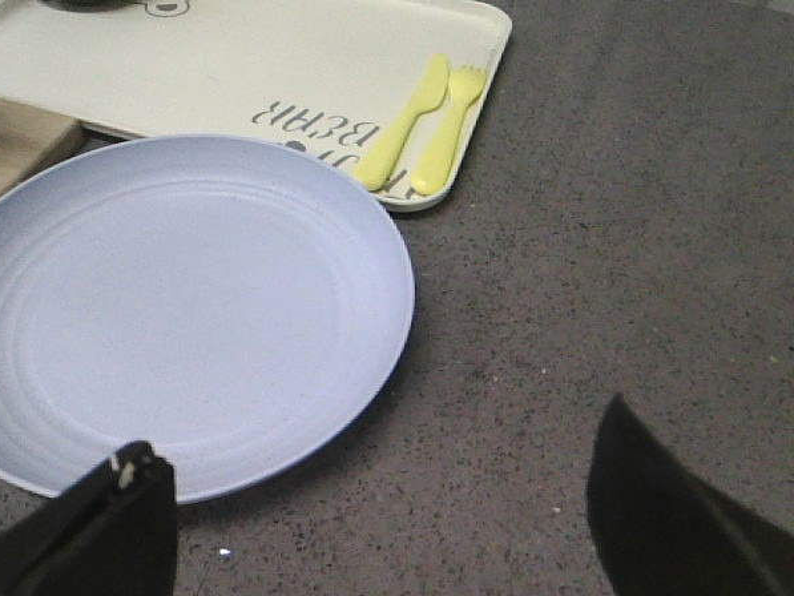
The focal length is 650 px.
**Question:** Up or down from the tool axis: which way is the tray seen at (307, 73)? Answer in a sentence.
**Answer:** For pointing at the tray seen at (307, 73), the required vertical shift in the gripper's frame is up.

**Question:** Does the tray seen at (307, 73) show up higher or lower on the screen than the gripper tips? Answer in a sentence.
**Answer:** In the camera image, the tray seen at (307, 73) appears higher than the gripper tips.

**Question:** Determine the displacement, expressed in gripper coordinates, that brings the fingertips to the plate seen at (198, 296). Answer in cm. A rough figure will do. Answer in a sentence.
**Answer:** It's 9 cm left, 5 cm down and 22 cm forward in the gripper's frame.

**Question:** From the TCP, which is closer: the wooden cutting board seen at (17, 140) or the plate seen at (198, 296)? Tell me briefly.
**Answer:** The nearer one: the plate.

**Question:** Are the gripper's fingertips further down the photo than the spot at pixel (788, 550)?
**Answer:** No.

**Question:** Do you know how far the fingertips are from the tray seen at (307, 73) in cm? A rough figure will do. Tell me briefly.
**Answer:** roughly 42 cm

